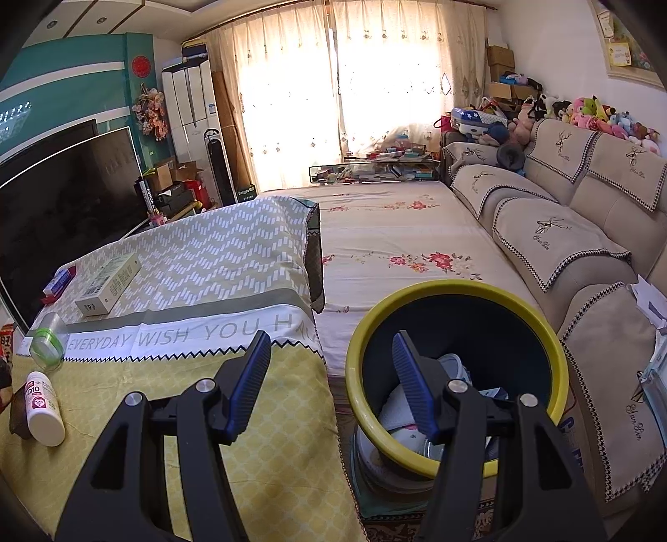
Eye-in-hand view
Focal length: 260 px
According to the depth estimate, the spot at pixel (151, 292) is 0.28 m from the camera.
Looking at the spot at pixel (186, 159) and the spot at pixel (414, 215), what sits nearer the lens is the spot at pixel (414, 215).
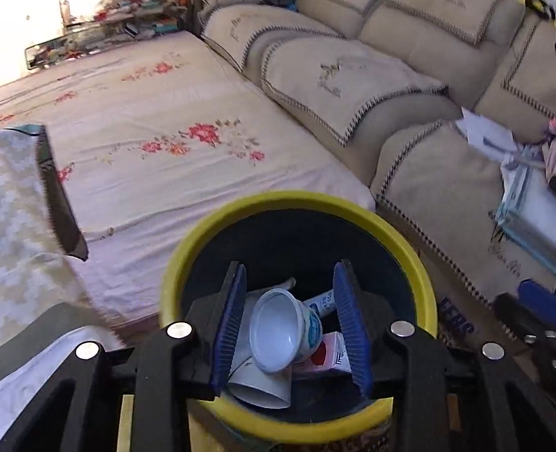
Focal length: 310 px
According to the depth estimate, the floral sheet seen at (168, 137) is 1.09 m from the camera.
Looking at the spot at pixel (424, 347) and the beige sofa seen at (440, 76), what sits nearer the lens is the spot at pixel (424, 347).
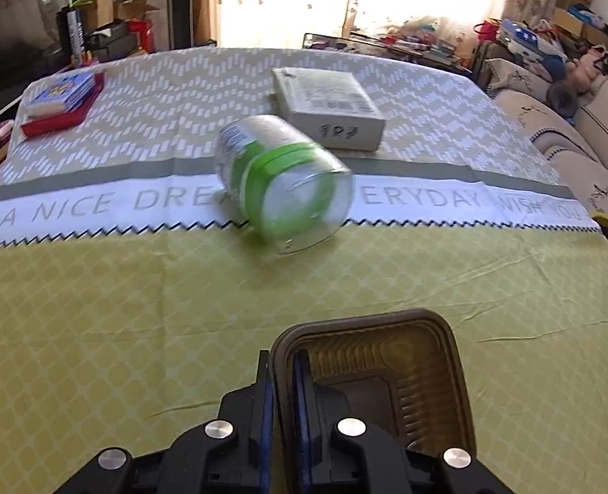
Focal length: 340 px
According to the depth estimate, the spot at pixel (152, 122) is 0.27 m from the camera.
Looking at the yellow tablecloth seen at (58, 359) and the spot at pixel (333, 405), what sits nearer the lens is the spot at pixel (333, 405).
